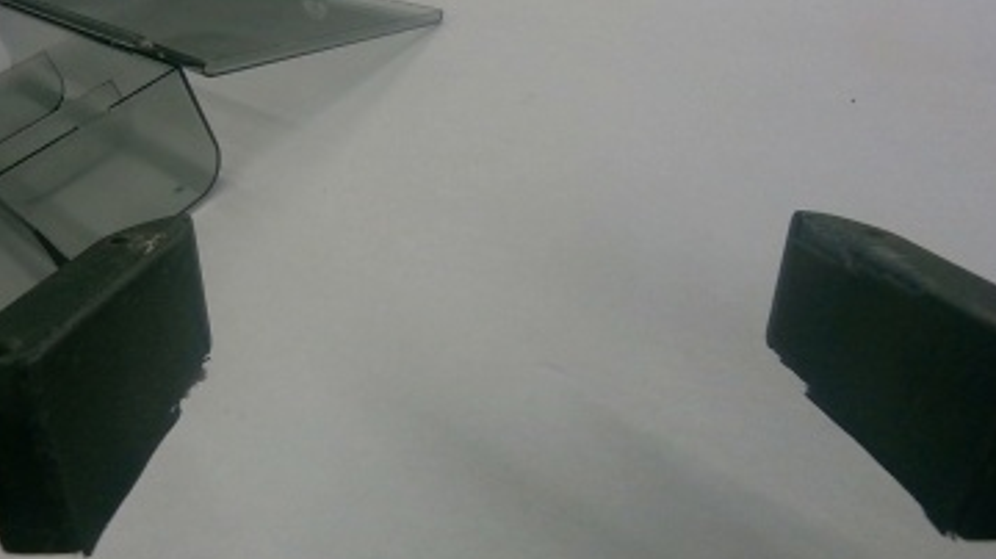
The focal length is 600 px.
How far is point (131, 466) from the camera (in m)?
0.072
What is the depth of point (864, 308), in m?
0.072
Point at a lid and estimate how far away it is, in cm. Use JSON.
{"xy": [222, 20], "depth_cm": 30.6}
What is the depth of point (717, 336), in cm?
14.1
